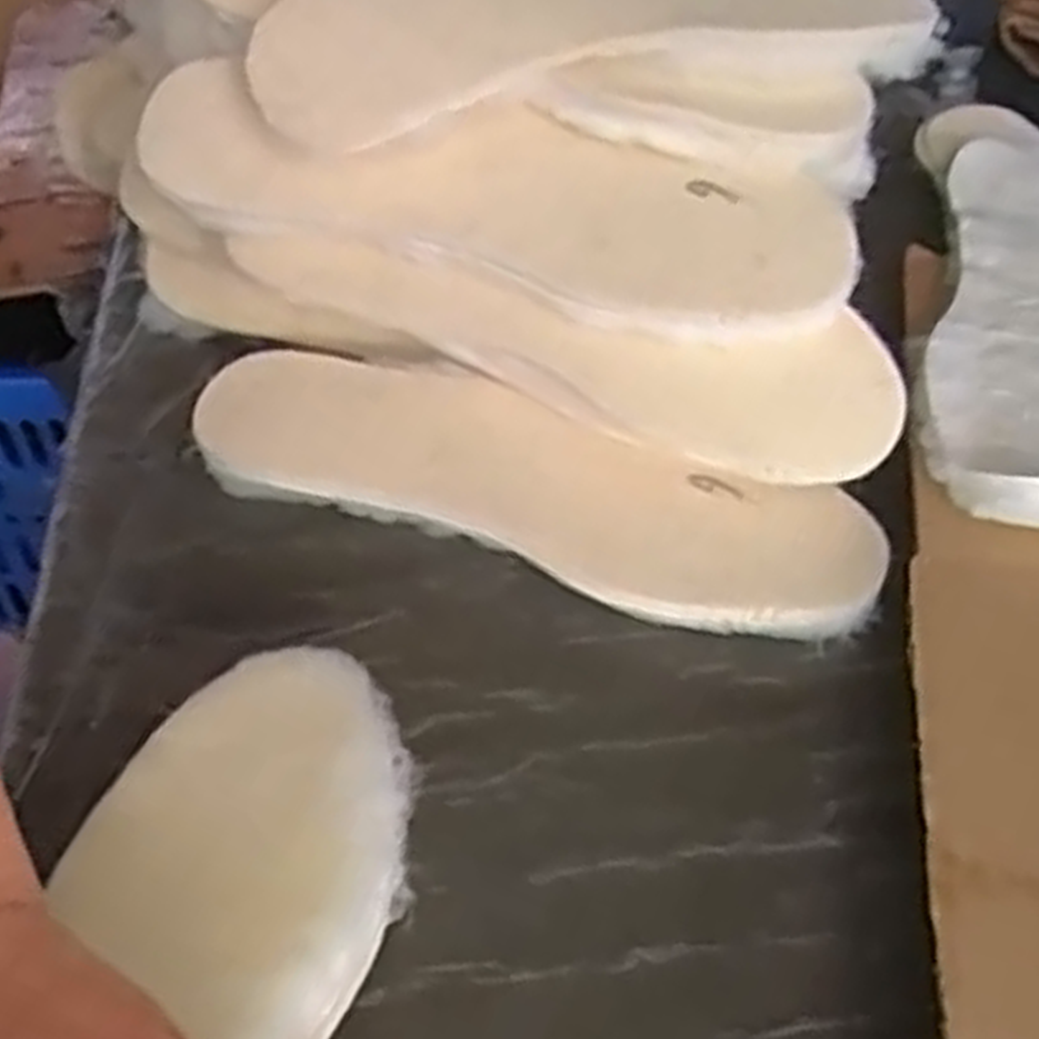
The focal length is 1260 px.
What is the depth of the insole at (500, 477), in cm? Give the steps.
Endpoints: (201, 389), (878, 595)
Physical size ≈ 27.7 cm
Size in the image = √((878 − 201)² + (595 − 389)²) = 708 px
Depth = focal length × physical size / size in the image = 1260 × 27.7 / 708 = 49.3 cm
